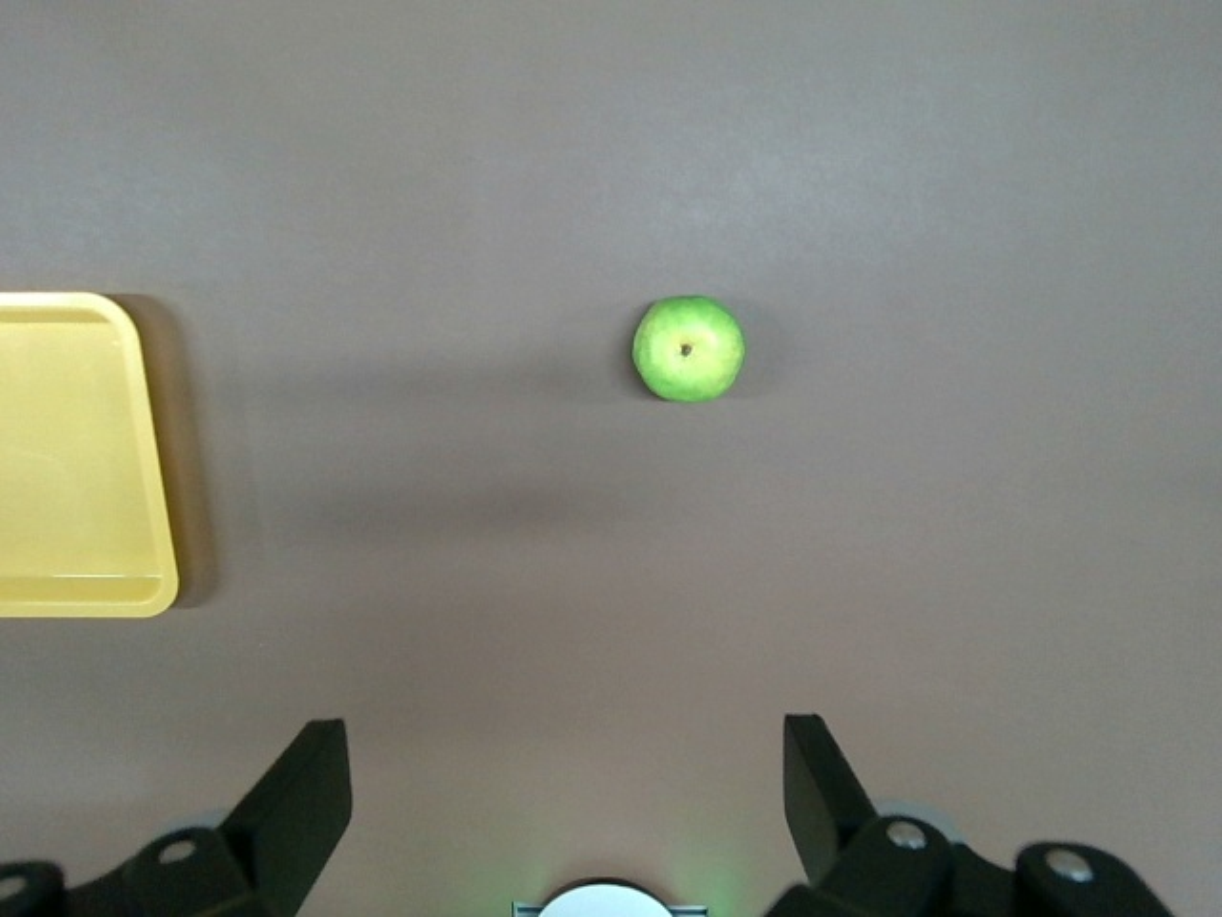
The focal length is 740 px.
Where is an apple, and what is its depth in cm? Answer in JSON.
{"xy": [690, 348], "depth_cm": 50.4}
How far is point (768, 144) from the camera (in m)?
0.527
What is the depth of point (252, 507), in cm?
61.2
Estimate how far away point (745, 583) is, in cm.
61.5
